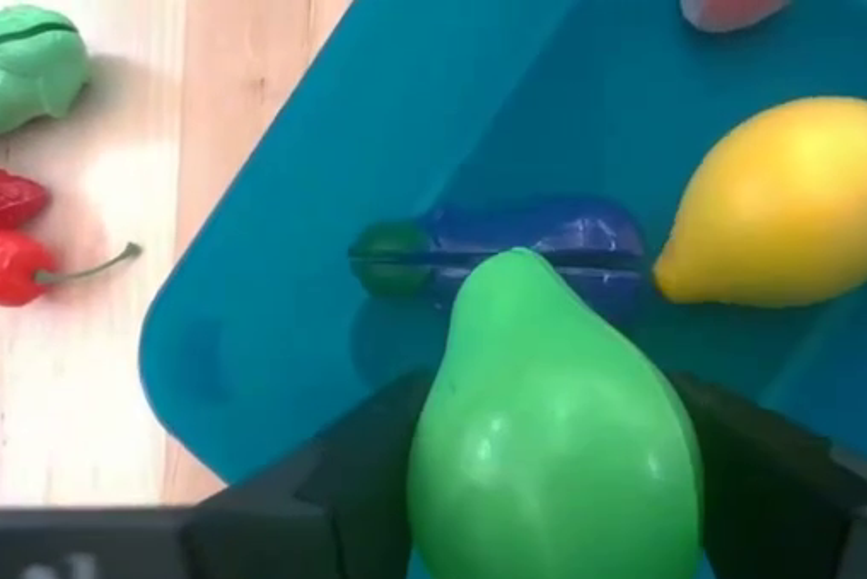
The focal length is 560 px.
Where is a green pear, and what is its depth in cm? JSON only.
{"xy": [555, 460], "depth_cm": 7.1}
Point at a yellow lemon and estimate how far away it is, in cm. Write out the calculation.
Location: (804, 198)
Edge pixels: (793, 305), (805, 98)
Apparent size = √((805 − 793)² + (305 − 98)²) = 207 px
Real size ≈ 4.4 cm
Distance from the camera = focal length × real size / apparent size = 560 × 4.4 / 207 = 11.9 cm
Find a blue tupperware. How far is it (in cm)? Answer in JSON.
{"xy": [471, 101], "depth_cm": 15.2}
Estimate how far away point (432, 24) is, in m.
0.126
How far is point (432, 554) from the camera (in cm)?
7.7
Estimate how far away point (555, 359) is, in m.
0.080
